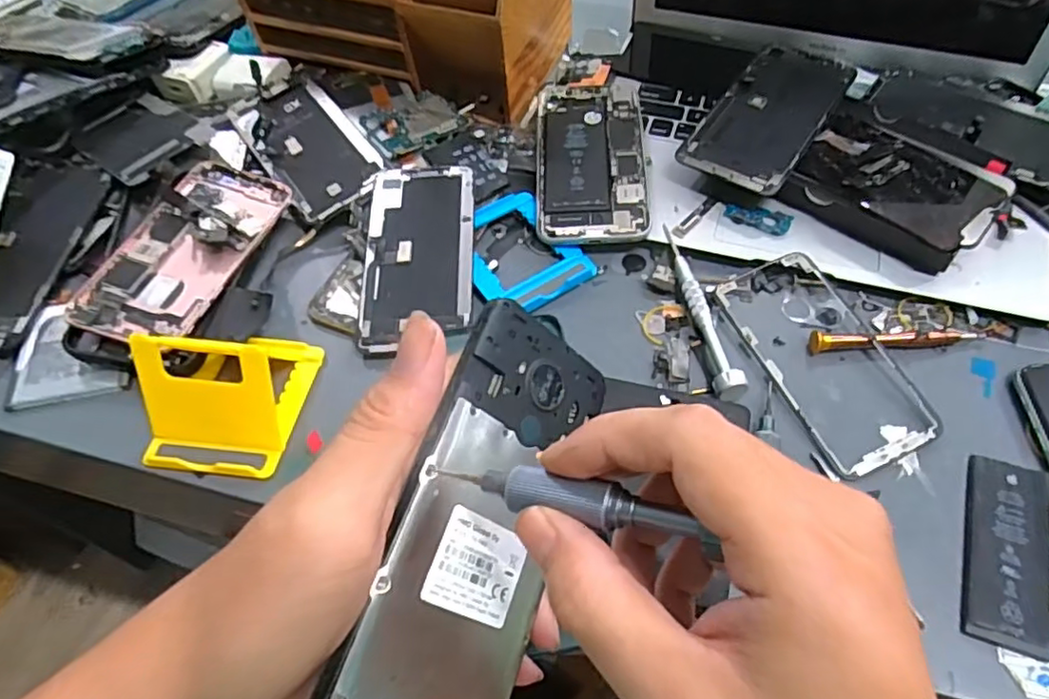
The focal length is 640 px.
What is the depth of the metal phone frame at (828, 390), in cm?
37.1
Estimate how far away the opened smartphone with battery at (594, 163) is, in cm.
44.5
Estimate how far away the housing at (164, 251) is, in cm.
38.7
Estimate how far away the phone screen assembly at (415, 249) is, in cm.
40.1
